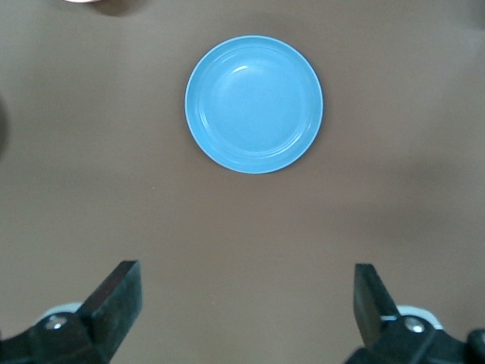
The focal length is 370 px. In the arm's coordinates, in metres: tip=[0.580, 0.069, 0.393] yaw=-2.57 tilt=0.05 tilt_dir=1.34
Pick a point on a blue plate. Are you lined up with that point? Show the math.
Blue plate: at (253, 105)
Where the gripper would land: (275, 139)
Gap right in the picture ≈ -0.033 m
Gap up in the picture ≈ 0.051 m
Picture right, in the arm's axes = (cos(yaw), sin(yaw)) = (cos(-2.57), sin(-2.57)) = (-0.841, -0.541)
Picture up, in the arm's axes = (-sin(yaw), cos(yaw)) = (0.541, -0.841)
Move = gap right * picture right + gap up * picture up = -0.033 * (-0.841, -0.541) + 0.051 * (0.541, -0.841) = (0.055, -0.025) m
Target = tip + move = (0.580, 0.069) + (0.055, -0.025) = (0.635, 0.044) m
Length of the move = sqrt(0.055^2 + (-0.025)^2) = 0.060 m
Lined up (within 0.02 m)? 0.060 >= 0.02, so no
